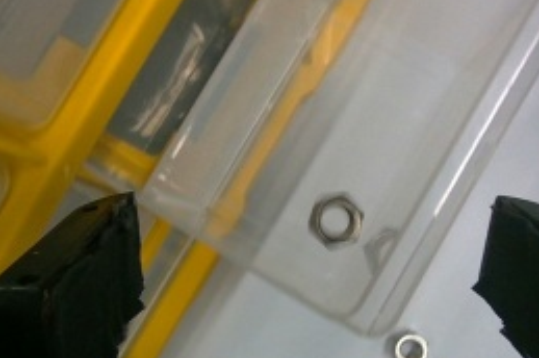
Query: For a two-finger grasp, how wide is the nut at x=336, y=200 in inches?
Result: 1.5 inches
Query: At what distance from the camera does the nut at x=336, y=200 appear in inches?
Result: 12.6 inches
